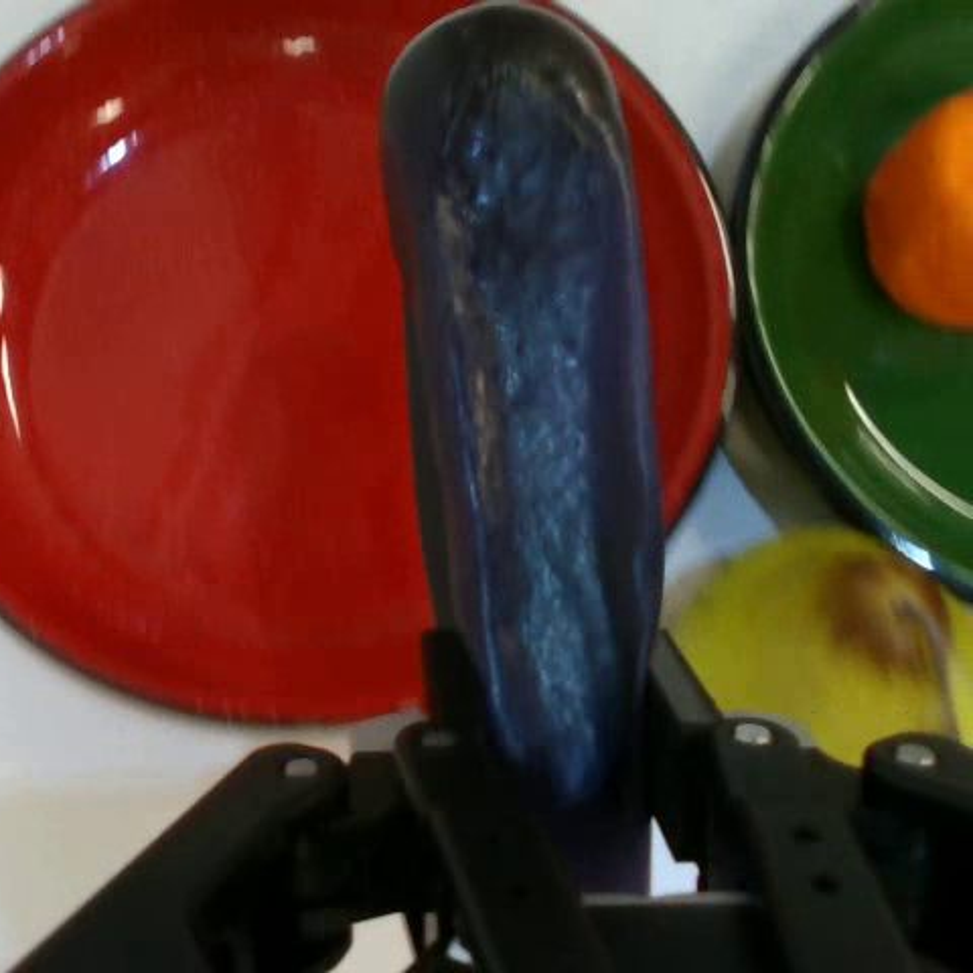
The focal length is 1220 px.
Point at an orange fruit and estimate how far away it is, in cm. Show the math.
Location: (929, 201)
Edges: (918, 122), (918, 315)
Apparent span = 315 - 122 = 193 px
True span ≈ 5.4 cm
Distance from the camera = focal length * true span / apparent span = 1220 * 5.4 / 193 = 34.1 cm
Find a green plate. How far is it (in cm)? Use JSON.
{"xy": [811, 282], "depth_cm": 36.3}
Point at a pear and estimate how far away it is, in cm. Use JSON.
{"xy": [832, 639], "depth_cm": 26.8}
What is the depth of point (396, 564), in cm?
36.3
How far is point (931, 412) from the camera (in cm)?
35.8
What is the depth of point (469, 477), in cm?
15.9
